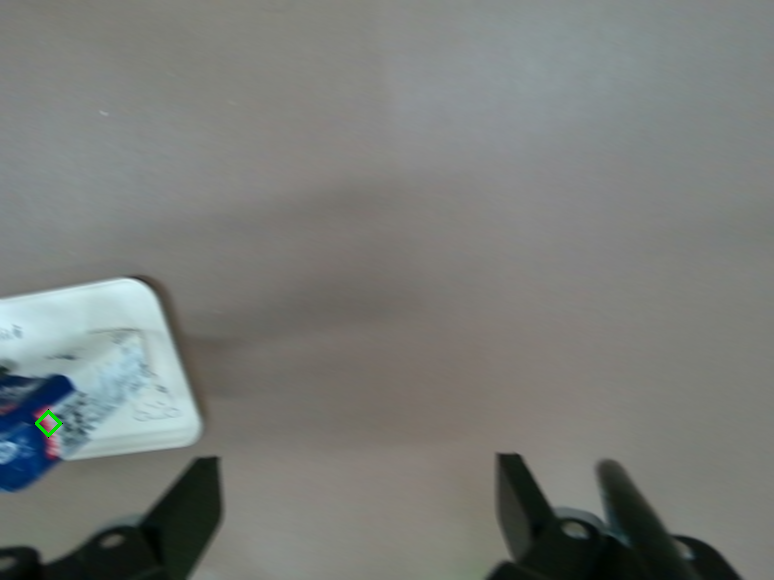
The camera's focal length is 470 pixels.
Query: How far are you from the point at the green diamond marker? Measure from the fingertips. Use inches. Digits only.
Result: 15.0
